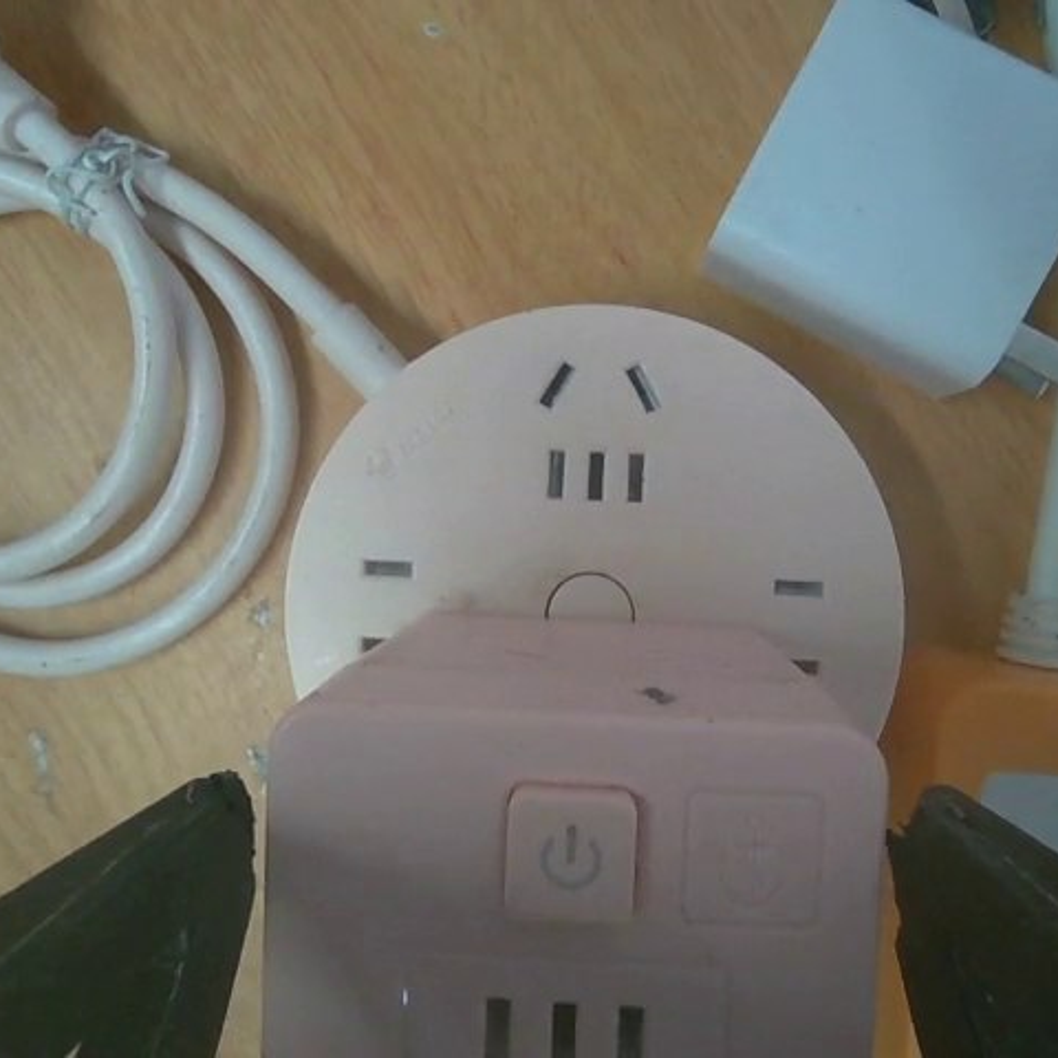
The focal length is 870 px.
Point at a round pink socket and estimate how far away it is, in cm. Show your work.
Pixel: (598, 422)
Endpoints: (309, 490), (892, 530)
Size in the image = sqrt((892 - 309)**2 + (530 - 490)**2) = 584 px
Actual size ~ 9.4 cm
Distance = focal length * actual size / size in the image = 870 * 9.4 / 584 = 14.0 cm
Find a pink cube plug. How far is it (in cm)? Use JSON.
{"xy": [576, 838], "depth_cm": 7.8}
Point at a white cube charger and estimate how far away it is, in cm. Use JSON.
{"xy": [918, 186], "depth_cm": 13.6}
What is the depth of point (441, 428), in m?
0.14
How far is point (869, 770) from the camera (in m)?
0.08
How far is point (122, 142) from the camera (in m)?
0.16
